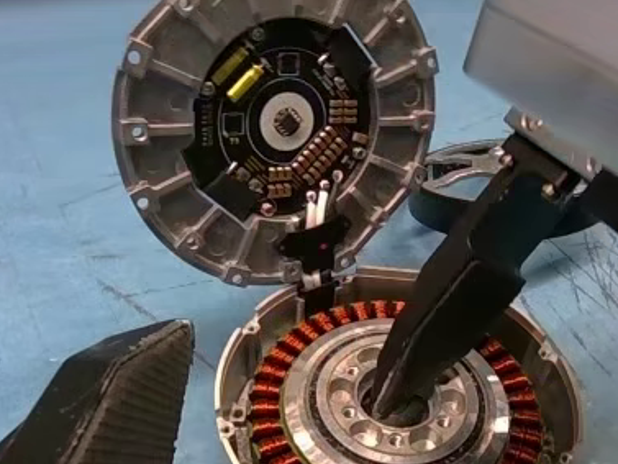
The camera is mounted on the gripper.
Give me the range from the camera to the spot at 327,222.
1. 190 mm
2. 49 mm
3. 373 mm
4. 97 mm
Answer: 1. 190 mm
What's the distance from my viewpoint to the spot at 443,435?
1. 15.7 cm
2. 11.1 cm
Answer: 1. 15.7 cm
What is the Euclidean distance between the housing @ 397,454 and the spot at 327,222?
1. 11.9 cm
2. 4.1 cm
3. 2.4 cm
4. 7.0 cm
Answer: 4. 7.0 cm
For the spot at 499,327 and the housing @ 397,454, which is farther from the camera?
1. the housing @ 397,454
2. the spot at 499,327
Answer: 2. the spot at 499,327
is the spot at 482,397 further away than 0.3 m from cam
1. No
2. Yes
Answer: 1. No
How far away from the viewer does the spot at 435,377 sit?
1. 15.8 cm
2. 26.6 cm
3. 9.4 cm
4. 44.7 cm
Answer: 1. 15.8 cm
